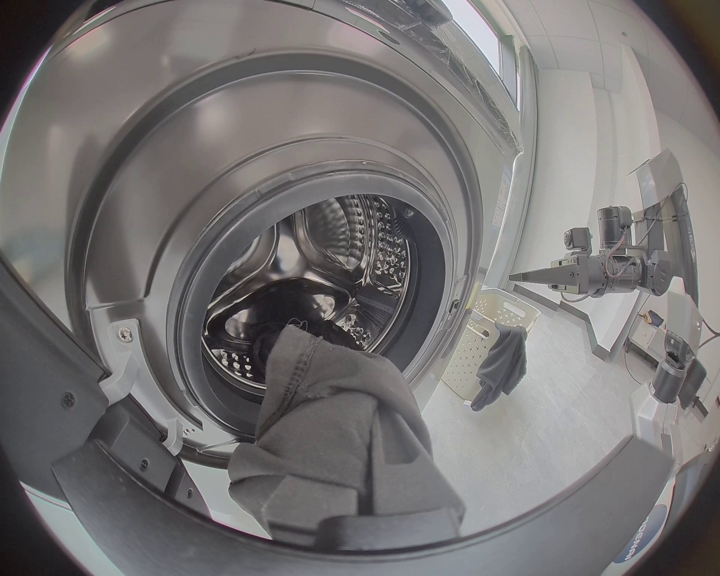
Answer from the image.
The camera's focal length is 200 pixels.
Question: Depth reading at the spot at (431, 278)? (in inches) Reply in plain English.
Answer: The depth is 10.5 in.

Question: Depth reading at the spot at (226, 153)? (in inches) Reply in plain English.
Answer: The depth is 2.9 in.

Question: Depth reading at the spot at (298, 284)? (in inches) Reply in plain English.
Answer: The depth is 17.4 in.

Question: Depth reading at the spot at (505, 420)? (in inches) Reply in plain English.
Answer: The depth is 20.8 in.

